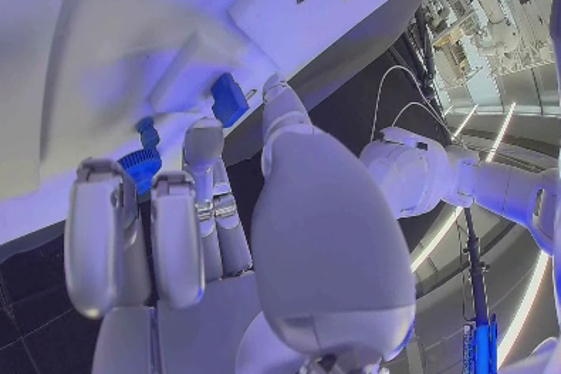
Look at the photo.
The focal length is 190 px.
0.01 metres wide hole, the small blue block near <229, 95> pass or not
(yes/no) No.
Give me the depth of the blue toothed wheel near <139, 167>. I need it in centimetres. 15.1 centimetres.
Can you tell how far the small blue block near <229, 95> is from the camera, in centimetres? 12.5 centimetres.
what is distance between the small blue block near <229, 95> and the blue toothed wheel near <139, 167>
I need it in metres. 0.097 metres.
